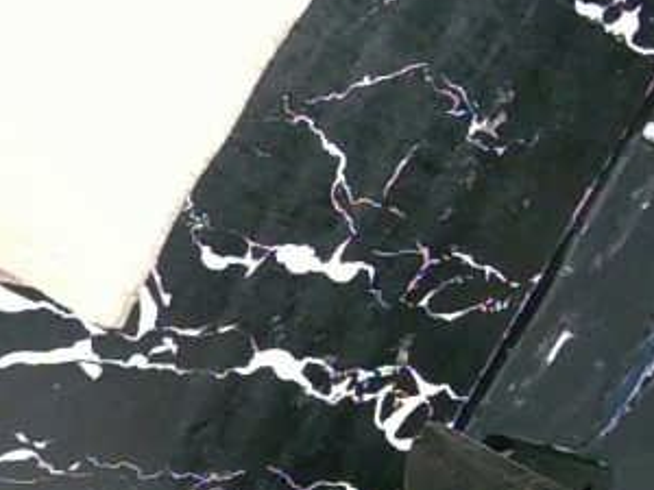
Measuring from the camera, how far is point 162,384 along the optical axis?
0.869ft

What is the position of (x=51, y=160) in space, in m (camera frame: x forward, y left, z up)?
(0.195, 0.058, 0.018)

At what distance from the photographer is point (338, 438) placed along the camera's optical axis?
30.9 centimetres

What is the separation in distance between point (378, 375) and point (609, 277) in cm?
9.1

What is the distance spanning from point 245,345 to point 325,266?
0.03 meters

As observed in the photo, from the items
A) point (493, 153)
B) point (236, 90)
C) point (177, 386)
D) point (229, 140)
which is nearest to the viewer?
point (236, 90)

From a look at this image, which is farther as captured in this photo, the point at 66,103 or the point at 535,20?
the point at 535,20

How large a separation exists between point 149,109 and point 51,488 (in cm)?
12.1

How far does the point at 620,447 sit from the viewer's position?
15.08 inches

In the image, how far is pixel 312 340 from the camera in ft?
0.94

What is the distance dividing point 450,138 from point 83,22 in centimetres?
12.7

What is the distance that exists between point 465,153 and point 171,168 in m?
0.11

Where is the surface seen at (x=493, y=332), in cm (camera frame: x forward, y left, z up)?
(32.4, -5.3, -2.9)

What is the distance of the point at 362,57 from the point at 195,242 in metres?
0.07

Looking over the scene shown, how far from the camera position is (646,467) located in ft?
1.30

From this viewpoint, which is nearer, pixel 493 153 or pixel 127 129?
pixel 127 129

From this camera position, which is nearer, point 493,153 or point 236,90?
point 236,90

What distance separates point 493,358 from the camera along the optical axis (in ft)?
1.08

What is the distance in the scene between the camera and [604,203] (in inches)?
12.88

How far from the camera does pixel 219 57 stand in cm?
20.7

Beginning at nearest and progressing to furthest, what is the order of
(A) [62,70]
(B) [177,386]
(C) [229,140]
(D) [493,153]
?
(A) [62,70] → (C) [229,140] → (B) [177,386] → (D) [493,153]

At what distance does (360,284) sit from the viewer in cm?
28.7

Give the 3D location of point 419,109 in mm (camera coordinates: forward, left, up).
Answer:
(274, -24, 37)
